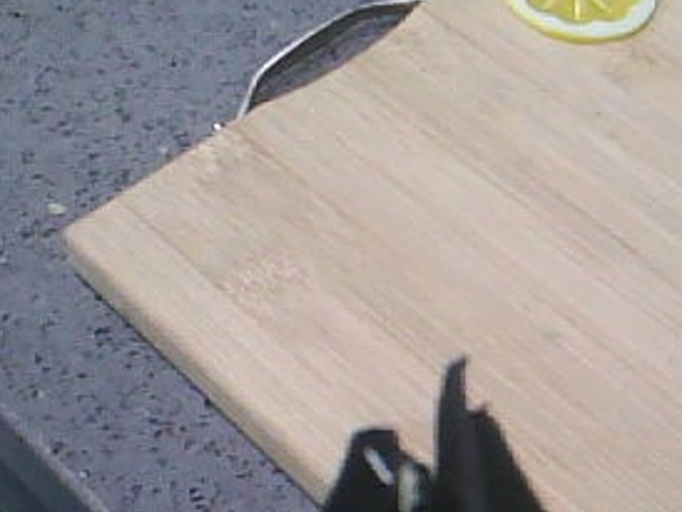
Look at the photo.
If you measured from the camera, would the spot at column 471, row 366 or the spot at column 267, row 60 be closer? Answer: spot at column 471, row 366
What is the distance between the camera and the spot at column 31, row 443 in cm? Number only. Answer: 34.3
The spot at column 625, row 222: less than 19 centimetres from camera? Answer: No.
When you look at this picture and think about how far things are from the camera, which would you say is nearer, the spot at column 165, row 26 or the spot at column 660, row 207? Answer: spot at column 660, row 207
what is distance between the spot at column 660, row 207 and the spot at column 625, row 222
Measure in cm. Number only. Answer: 1.4
